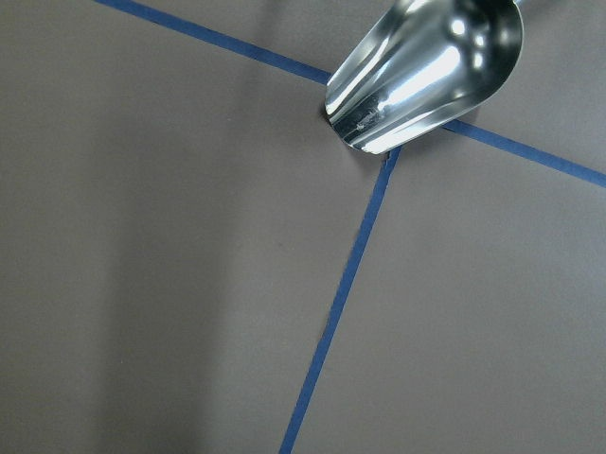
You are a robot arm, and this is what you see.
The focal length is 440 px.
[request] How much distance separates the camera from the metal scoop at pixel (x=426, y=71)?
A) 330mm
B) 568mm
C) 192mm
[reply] A
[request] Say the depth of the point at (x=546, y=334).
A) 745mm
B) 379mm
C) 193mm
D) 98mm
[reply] B
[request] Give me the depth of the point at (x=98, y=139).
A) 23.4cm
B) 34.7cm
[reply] B
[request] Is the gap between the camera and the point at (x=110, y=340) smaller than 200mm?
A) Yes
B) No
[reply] B
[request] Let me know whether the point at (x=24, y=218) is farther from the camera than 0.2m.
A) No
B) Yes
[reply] B
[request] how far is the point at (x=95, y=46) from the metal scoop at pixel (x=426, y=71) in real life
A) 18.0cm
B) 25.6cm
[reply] B
